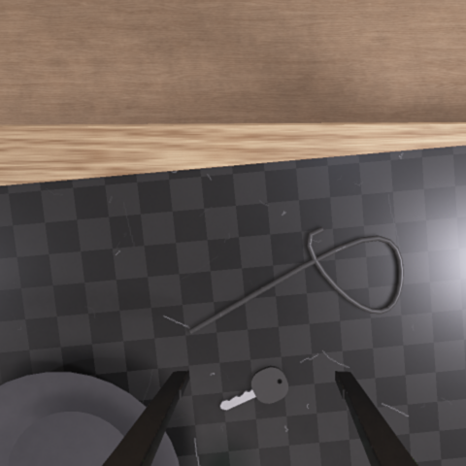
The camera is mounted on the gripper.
- How far would my fingertips travel in a straight line to get to the key? I need it in centimetres. Tell me briefly.
- The key is 10.6 cm away.
- What two moves in the plane at right angles to the fingers would put the TCP in line with the point at (455, 208)? I need it in centimetres. Tell me briefly.
- Translate 14.4 cm right and 7.9 cm up.
- Along the approach axis, how far is the point at (455, 208) ahead of the jaws? I need it in centimetres. Tell me briefly.
- It's 9.6 cm.
- If the hand keeps moving straight where it points, how far until the fingertips are level with the point at (435, 328)? I need it in centimetres. Tell me briefly.
- 9.4 cm more.
- Give the two-axis move, ignoring depth, that centers the gripper on the point at (385, 228). I need it in centimetres. Tell me briefly.
- Just 9.2 cm right and 6.4 cm up.
- Find the left/right offset of the point at (435, 328) relative to the tips of the gripper. I need it in centimetres. Tell me briefly.
- My estimate is 13.1 cm right.
- Robot, how far forward along the gripper's axis is the point at (385, 228) from your fingertips? I need it in centimetres. Tell me briefly.
- About 9.6 cm along the axis.
